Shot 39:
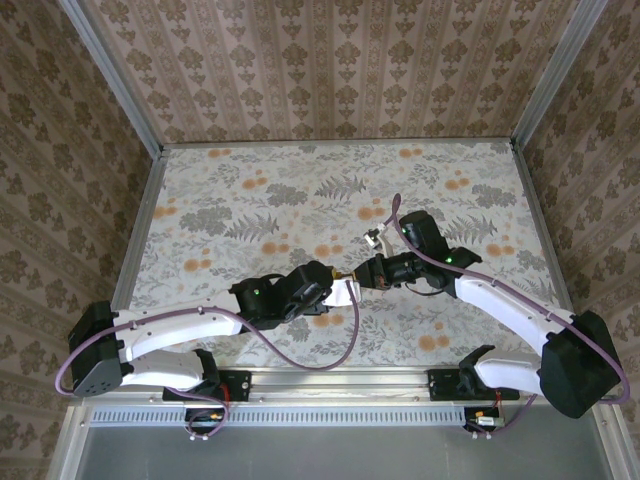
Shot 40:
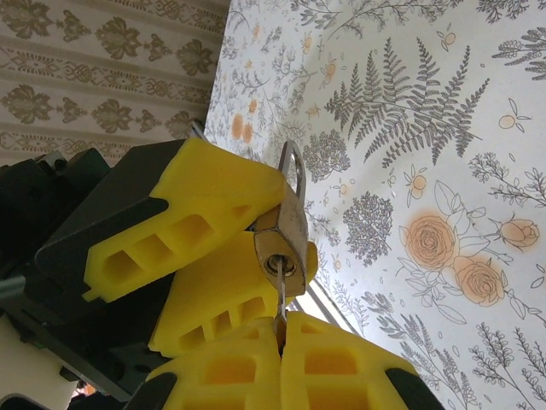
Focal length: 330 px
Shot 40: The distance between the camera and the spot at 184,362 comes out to 3 inches.
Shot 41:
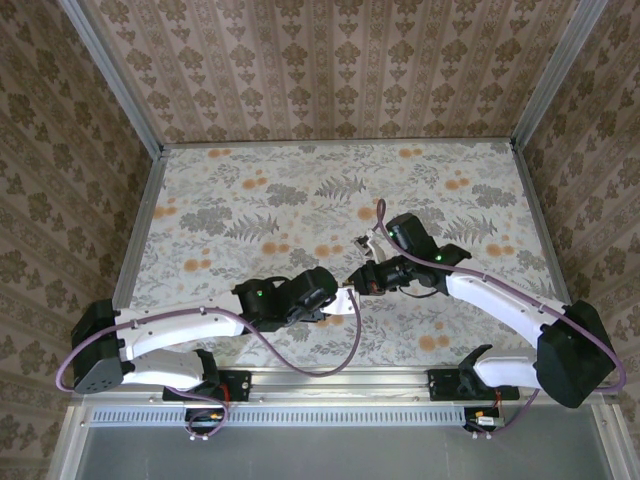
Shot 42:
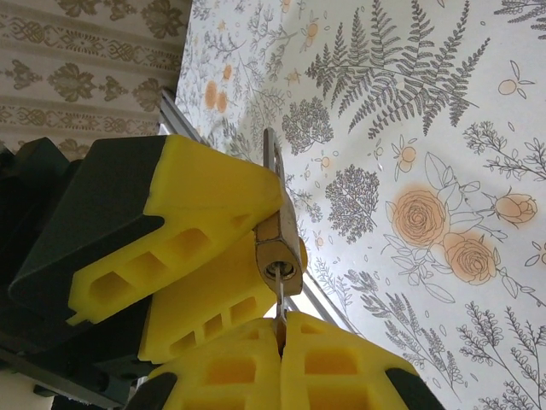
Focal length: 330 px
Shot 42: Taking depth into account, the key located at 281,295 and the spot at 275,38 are 13 inches apart.
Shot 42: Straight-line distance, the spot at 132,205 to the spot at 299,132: 10 inches.
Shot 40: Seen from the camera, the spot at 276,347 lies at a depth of 3 inches.
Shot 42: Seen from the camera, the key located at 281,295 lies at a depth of 4 inches.
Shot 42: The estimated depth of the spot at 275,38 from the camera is 14 inches.
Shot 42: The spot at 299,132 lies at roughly 13 inches from the camera.
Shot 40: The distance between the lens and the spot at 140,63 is 24 inches.
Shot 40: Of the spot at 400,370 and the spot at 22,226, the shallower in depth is the spot at 400,370.
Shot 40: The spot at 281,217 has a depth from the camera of 4 inches.
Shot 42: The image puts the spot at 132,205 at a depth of 3 inches.
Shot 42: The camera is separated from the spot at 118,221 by 3 inches.
